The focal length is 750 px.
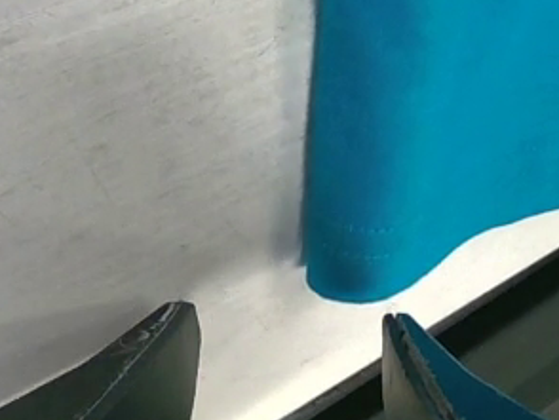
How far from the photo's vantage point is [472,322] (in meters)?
0.225

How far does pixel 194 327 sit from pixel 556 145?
10.1 cm

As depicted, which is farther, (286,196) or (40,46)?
(286,196)

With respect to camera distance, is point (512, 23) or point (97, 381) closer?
point (97, 381)

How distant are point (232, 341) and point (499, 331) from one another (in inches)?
4.20

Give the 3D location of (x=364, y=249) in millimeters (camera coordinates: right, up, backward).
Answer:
(18, -9, -159)

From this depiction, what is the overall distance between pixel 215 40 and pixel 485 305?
0.134m

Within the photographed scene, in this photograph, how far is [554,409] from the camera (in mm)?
295

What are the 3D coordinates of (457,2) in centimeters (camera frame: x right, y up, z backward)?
(3.3, 3.8, -13.9)

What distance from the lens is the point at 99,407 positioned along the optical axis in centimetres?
9.3

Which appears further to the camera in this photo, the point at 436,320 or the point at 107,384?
the point at 436,320

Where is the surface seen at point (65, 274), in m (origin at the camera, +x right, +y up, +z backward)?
(-0.038, -0.012, -0.136)

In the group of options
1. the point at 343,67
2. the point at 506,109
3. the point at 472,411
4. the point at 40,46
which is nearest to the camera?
the point at 472,411

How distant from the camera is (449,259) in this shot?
0.659 feet

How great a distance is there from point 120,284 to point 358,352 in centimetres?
7.9

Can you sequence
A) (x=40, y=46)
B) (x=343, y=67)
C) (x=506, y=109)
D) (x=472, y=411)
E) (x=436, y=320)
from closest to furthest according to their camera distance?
(x=472, y=411) < (x=40, y=46) < (x=343, y=67) < (x=506, y=109) < (x=436, y=320)

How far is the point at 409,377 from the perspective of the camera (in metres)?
0.106

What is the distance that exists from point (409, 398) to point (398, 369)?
0.041ft

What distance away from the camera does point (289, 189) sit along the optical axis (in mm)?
156

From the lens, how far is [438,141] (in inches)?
6.13

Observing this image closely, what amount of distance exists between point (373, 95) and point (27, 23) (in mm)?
63

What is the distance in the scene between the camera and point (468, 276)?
21.0 cm

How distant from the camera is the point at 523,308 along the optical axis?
23.9 cm
